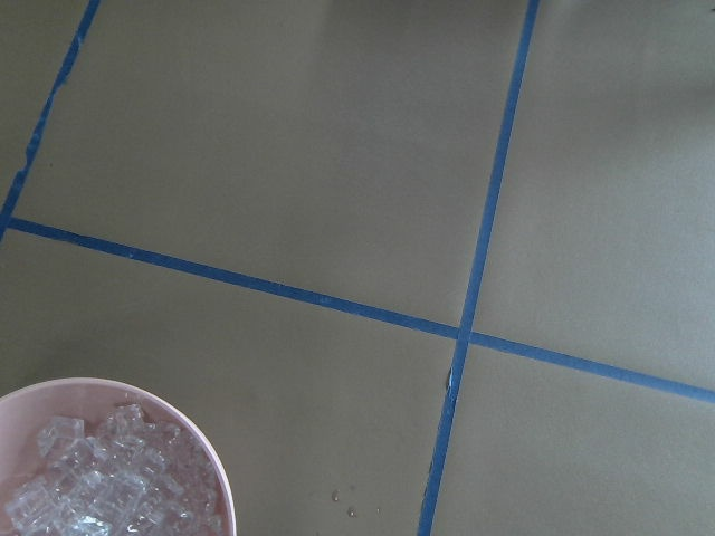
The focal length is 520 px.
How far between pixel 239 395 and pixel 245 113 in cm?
24.8

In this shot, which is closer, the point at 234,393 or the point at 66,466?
the point at 66,466

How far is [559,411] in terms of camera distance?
1.406 feet

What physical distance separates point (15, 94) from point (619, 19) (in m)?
0.573

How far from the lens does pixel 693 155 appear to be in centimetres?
48.1

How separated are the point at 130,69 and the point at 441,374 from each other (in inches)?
15.30

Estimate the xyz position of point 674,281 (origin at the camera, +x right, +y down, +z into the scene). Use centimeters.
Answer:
(27.9, 1.4, 45.6)

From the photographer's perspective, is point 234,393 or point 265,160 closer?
point 234,393

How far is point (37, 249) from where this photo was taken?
433 mm

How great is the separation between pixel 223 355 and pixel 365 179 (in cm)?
19.4

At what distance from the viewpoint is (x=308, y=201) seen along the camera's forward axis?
454 mm

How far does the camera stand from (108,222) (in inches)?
17.36

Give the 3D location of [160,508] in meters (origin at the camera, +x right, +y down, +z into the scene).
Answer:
(-0.139, 0.169, 0.360)

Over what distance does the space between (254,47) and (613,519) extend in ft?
1.680

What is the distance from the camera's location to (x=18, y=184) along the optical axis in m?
0.444

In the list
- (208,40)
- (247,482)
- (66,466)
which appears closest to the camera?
(66,466)

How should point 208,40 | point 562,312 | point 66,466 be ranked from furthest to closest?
point 208,40 > point 562,312 > point 66,466

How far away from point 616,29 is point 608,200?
178 mm

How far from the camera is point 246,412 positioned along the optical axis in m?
0.416

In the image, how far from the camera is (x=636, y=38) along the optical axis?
19.80 inches

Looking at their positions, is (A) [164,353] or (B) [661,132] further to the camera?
(B) [661,132]

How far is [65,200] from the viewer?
44.3 centimetres

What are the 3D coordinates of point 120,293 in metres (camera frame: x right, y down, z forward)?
(-0.199, 0.022, 0.430)
